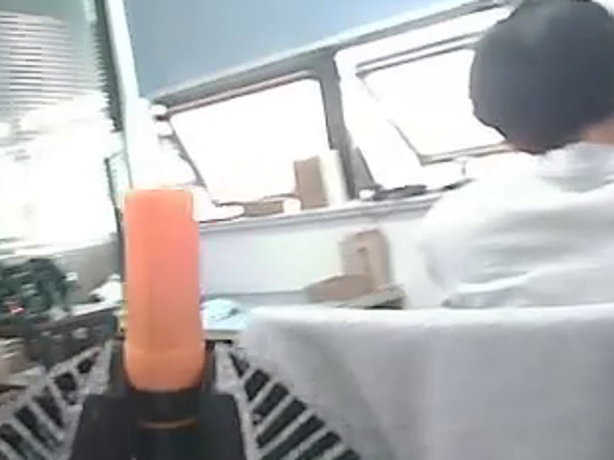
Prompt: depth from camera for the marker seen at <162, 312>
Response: 0.4 ft

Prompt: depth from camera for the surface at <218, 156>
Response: 9.4 ft

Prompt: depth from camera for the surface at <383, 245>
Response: 8.1 ft

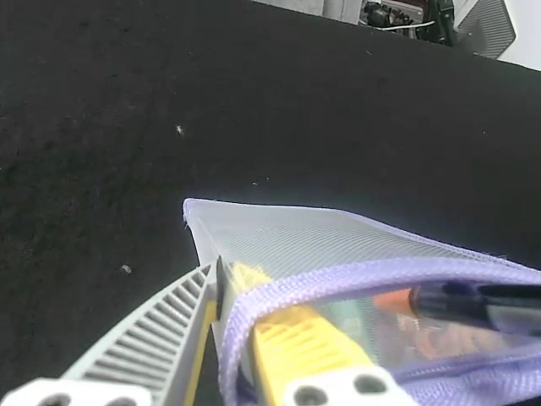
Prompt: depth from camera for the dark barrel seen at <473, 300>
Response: 0.4 ft

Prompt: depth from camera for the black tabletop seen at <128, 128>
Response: 1.0 ft

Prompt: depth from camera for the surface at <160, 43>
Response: 1.1 ft

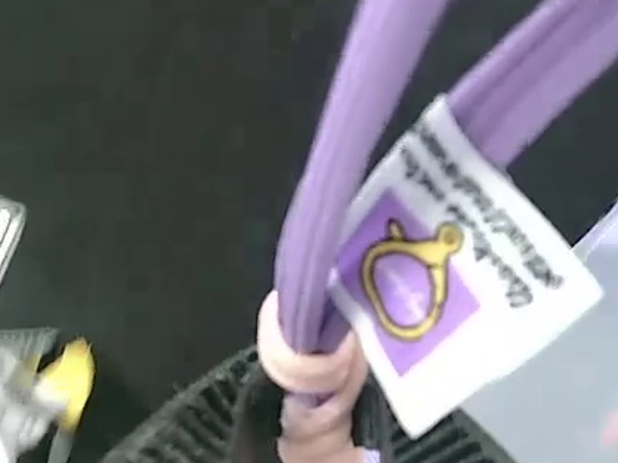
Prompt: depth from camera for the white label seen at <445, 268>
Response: 0.3 ft

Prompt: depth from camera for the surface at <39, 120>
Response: 1.2 ft

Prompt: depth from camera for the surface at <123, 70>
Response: 1.2 ft

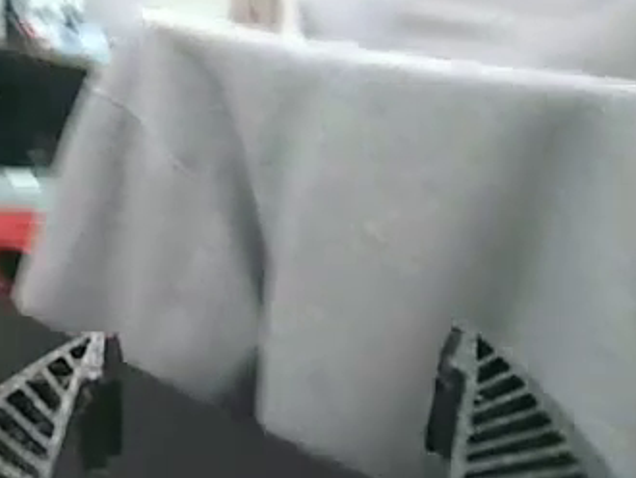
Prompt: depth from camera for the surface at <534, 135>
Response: 1.8 ft

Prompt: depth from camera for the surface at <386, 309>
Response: 1.9 ft

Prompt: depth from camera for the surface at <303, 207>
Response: 1.9 ft

